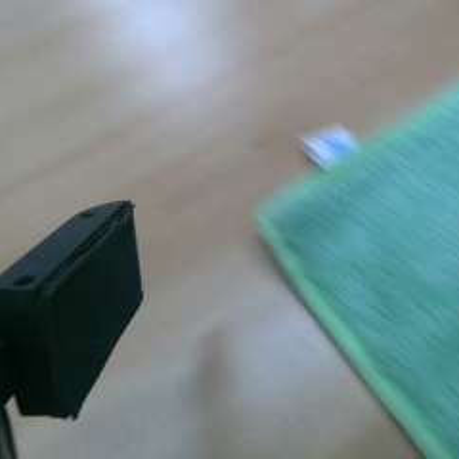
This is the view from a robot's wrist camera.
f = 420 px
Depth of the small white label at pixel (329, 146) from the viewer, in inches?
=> Roughly 6.9 inches.
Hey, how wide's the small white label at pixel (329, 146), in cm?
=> It's about 2.2 centimetres across.
